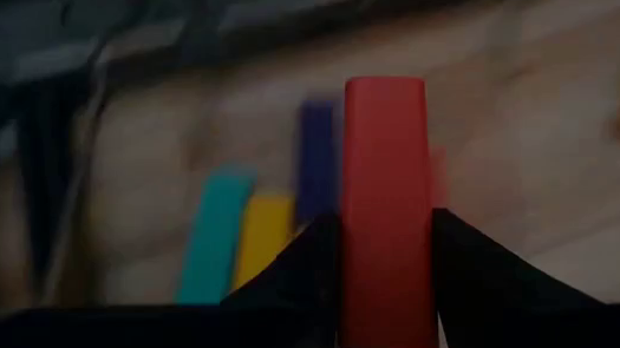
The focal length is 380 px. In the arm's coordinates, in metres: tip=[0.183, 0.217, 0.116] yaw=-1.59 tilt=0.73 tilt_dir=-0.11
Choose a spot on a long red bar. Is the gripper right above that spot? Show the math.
Long red bar: at (385, 174)
Spot straight below the gripper: (389, 231)
Error right in the picture ~ -0.003 m
Error up in the picture ~ 0.013 m
Picture right, in the arm's axes = (cos(yaw), sin(yaw)) = (cos(-1.59), sin(-1.59)) = (-0.019, -1.000)
Picture up, in the arm's axes = (-sin(yaw), cos(yaw)) = (1.000, -0.019)
Move = error right * picture right + error up * picture up = -0.003 * (-0.019, -1.000) + 0.013 * (1.000, -0.019) = (0.013, 0.003) m
Goal = tip + move = (0.183, 0.217) + (0.013, 0.003) = (0.196, 0.220) m
Distance to move = sqrt(0.013**2 + 0.003**2) = 0.013 m
Lined up (within 0.02 m)? 0.013 < 0.02, so yes
